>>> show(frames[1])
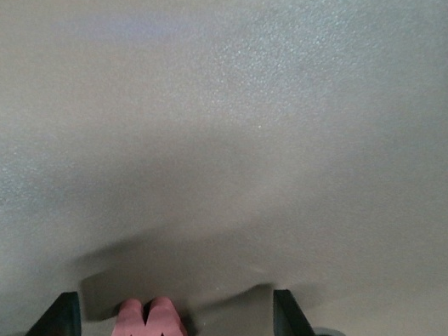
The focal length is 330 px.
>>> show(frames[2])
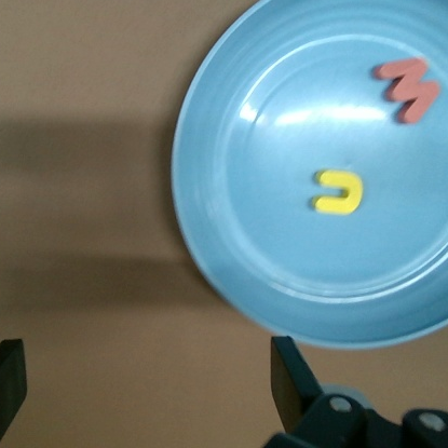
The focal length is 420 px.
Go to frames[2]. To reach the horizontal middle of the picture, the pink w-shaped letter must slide left.
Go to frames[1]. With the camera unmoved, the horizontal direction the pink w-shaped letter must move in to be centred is right.
